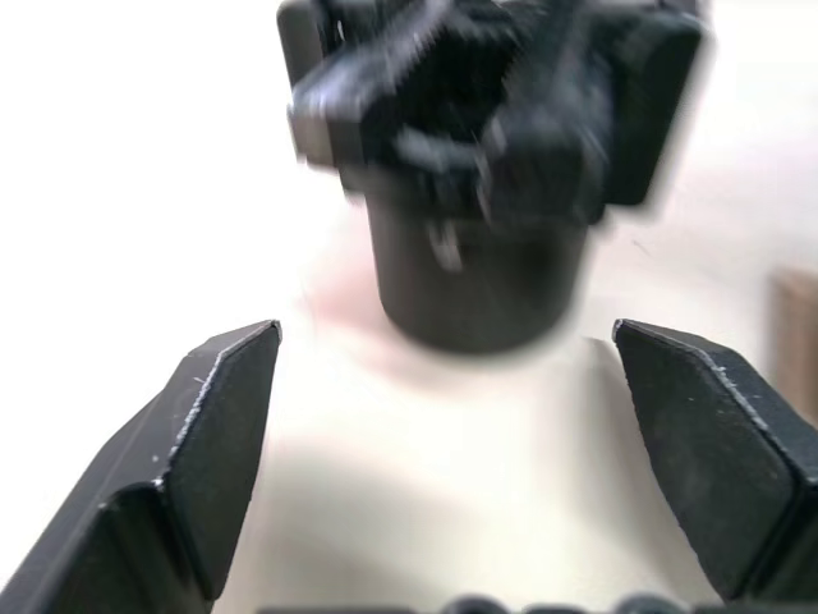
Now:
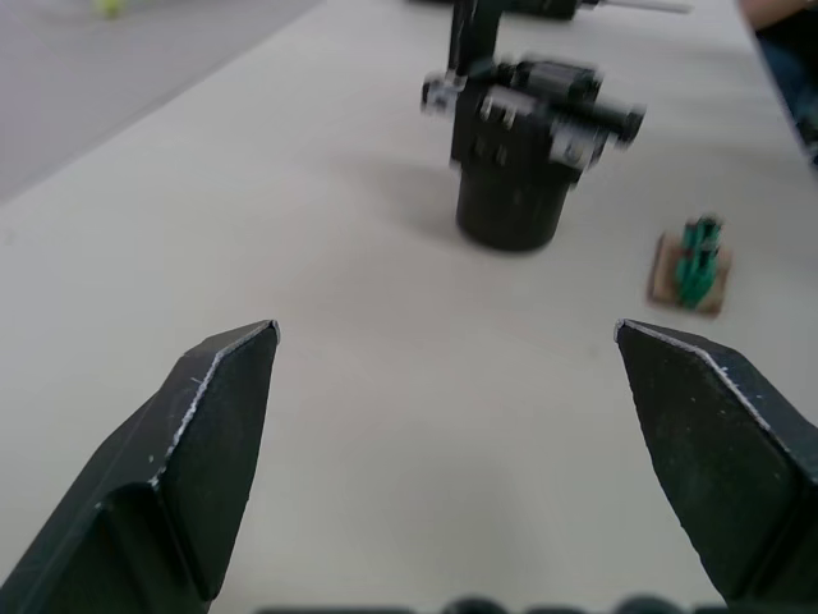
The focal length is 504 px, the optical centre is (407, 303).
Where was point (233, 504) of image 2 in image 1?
on the gripper
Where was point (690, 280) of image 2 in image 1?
out of view
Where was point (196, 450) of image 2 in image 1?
on the gripper
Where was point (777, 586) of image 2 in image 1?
on the gripper
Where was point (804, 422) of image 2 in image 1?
on the gripper
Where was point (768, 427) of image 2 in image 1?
on the gripper
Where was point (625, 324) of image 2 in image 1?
on the gripper
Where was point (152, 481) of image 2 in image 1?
on the gripper
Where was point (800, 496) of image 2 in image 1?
on the gripper
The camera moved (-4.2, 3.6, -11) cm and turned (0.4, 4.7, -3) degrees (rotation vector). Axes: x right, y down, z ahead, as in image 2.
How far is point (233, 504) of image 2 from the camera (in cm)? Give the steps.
In image 1: it moves with the camera, so can't triangulate
Depth by eye ≈ 7.5 cm
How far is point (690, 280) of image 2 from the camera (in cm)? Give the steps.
In image 1: out of view, so can't triangulate
Depth by eye ≈ 20.3 cm
